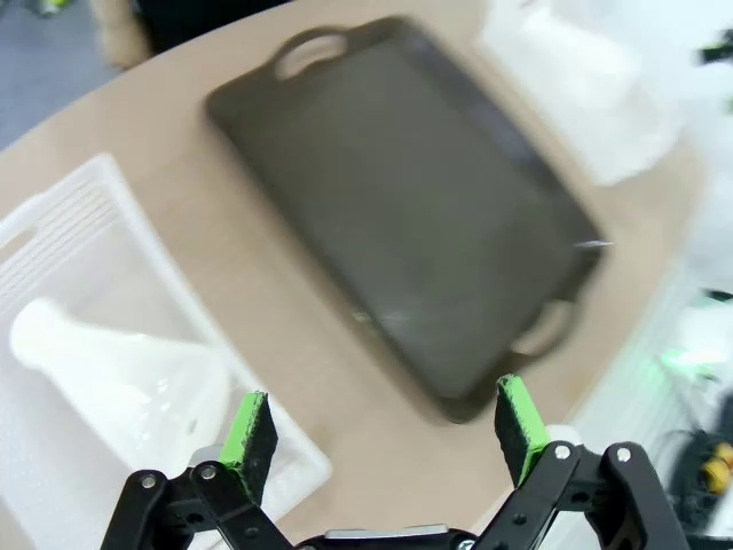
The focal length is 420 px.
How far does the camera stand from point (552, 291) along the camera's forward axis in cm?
42.4

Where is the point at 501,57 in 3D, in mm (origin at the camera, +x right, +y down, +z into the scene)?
(195, -322, 519)

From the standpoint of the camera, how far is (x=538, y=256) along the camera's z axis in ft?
1.43

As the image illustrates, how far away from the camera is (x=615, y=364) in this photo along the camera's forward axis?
16.92 inches

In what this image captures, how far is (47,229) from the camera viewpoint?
0.28 metres

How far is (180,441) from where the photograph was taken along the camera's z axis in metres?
0.23

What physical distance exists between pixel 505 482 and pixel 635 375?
0.43 m

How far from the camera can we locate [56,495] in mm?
237

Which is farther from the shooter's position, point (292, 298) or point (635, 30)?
point (635, 30)

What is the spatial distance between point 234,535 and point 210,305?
0.895 ft

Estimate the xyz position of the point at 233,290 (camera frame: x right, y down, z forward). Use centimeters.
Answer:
(-11.2, 0.8, 33.7)

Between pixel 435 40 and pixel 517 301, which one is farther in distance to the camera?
pixel 435 40

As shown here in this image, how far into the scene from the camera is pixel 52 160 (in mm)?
318

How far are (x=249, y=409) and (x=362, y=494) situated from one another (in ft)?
0.79

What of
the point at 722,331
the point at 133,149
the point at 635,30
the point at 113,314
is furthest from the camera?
the point at 635,30

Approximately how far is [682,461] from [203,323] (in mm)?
893

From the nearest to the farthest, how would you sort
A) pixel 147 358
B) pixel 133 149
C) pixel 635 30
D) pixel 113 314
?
1. pixel 147 358
2. pixel 113 314
3. pixel 133 149
4. pixel 635 30

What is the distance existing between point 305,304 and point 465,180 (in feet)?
0.72

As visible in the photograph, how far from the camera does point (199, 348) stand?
0.819 ft

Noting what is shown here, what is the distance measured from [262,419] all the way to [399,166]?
1.104 ft

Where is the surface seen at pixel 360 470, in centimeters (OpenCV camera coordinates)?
(-0.5, 15.9, 32.4)

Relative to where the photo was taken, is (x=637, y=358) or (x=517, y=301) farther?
(x=637, y=358)

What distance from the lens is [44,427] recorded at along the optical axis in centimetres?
25.3
